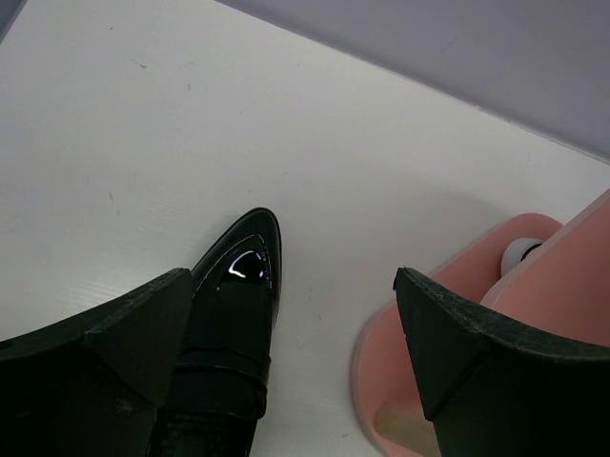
Depth estimate for the surface at <4, 236>, please. Report lengths in centimeters. Answer in a sentence.
From where the picture was taken, the surface at <4, 236> is about 32 cm away.
Does the camera see the surface at <272, 75> from a shorter distance than the surface at <100, 348>? Write 1 for yes and 0 for no.
0
Quick one: depth of the surface at <163, 171>, in centimeters? Answer in a sentence.
The depth of the surface at <163, 171> is 38 cm.
the depth at the surface at <317, 408>, in centimeters? Answer in a sentence.
The surface at <317, 408> lies at roughly 36 cm from the camera.
distance camera the surface at <105, 431>
Report lengths in centimeters. Answer in a sentence.
The camera is separated from the surface at <105, 431> by 9 cm.
